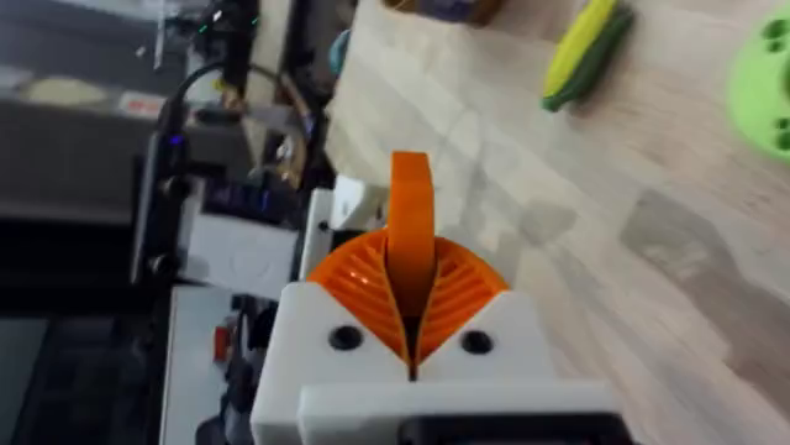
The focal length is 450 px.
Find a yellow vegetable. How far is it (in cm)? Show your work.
Pixel: (583, 46)
Opposite edges: (559, 41), (604, 67)
Span in the image = sqrt((604 - 559)**2 + (67 - 41)**2) = 52 px
Actual span ~ 3.9 cm
Distance from the camera = focal length * actual span / span in the image = 450 * 3.9 / 52 = 33.8 cm
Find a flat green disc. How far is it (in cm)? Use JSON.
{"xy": [763, 85], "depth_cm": 23.1}
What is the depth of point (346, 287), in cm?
16.4
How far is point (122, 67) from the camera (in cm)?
397.0
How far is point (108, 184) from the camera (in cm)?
293.2
